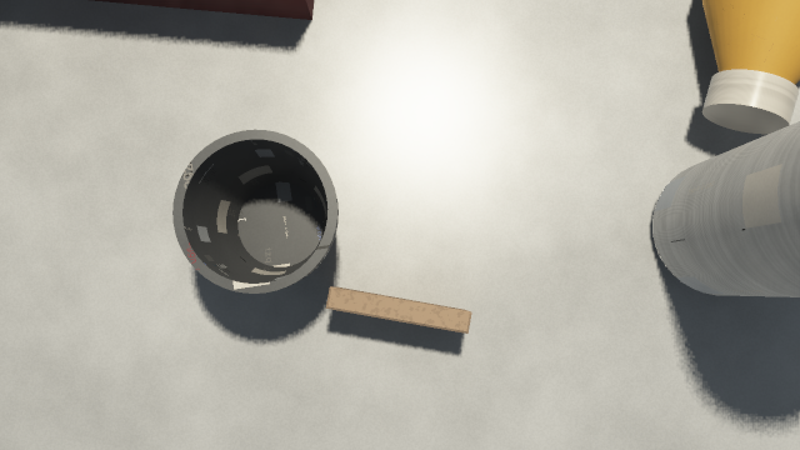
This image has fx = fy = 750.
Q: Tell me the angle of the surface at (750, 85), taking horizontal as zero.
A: approximately 25 deg
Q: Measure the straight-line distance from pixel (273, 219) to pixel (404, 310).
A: approximately 67 millimetres
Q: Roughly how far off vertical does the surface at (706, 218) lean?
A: approximately 0 deg
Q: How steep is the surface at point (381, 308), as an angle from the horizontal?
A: approximately 0 deg
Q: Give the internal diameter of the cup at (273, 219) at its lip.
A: approximately 47 millimetres
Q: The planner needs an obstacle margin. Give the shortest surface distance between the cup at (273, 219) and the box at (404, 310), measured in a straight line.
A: approximately 8 millimetres
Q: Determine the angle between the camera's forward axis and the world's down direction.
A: approximately 5 deg
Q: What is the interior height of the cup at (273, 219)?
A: approximately 52 millimetres
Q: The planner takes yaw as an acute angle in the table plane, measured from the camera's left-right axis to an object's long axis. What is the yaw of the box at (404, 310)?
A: approximately 10 deg
